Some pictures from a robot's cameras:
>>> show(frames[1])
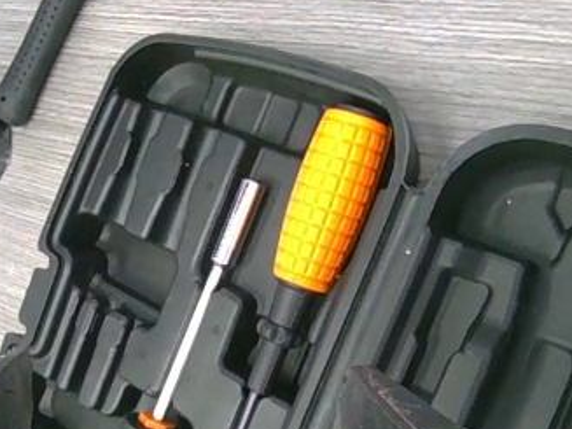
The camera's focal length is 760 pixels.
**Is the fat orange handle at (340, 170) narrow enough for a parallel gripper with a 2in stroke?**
yes

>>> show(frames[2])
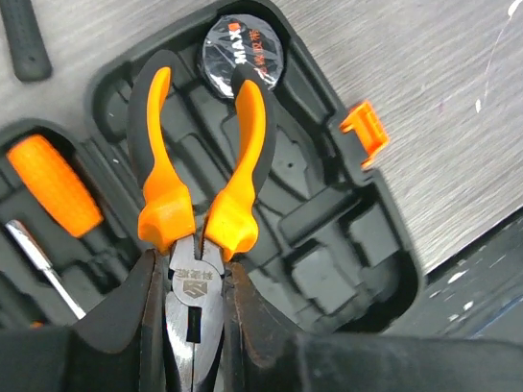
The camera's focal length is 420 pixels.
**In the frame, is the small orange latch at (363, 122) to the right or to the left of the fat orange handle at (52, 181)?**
right

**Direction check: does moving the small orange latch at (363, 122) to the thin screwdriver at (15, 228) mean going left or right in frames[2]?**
left

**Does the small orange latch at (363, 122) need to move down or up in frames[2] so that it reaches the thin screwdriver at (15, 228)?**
down

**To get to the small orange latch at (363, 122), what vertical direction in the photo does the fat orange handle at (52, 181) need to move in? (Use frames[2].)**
up

